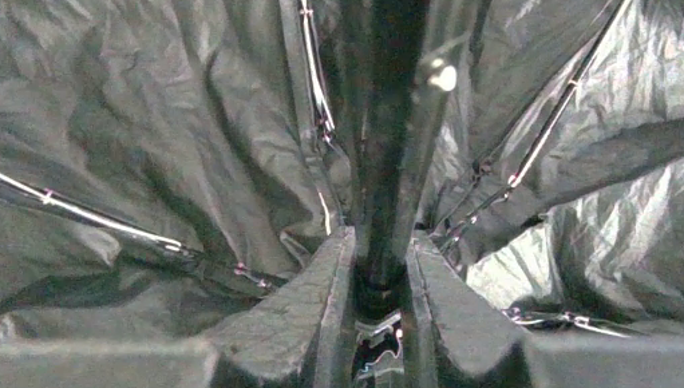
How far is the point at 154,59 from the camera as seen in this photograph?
29.8cm

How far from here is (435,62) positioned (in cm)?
6.2

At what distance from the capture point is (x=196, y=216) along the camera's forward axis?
0.279m

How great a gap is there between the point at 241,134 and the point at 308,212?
50mm

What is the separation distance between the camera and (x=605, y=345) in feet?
0.108

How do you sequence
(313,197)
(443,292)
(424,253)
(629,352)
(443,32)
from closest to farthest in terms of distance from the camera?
(629,352) → (443,32) → (443,292) → (424,253) → (313,197)

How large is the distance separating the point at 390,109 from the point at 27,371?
0.149ft

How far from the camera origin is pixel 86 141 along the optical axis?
0.287 m

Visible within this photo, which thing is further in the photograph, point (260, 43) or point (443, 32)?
point (260, 43)

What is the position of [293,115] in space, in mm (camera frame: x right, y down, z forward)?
(-23, -38, 284)

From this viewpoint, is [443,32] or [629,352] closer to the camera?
[629,352]

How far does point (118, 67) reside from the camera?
296 mm

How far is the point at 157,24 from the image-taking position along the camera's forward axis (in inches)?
11.88

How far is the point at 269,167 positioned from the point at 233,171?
0.060 feet

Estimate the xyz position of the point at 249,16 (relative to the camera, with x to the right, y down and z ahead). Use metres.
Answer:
(-0.047, -0.091, 0.298)

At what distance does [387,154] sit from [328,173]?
20.1cm

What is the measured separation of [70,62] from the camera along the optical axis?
296 millimetres

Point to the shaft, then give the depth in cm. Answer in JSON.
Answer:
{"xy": [387, 42], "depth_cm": 5.9}
